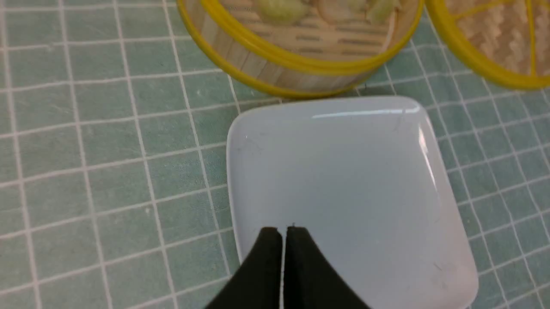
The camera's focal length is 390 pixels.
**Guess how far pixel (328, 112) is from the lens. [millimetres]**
399mm.

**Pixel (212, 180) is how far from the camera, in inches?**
It's about 14in away.

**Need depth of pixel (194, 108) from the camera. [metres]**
Maybe 0.37m.

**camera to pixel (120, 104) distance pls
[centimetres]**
It's about 35cm away.

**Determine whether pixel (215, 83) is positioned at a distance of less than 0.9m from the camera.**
yes

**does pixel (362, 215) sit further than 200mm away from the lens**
yes

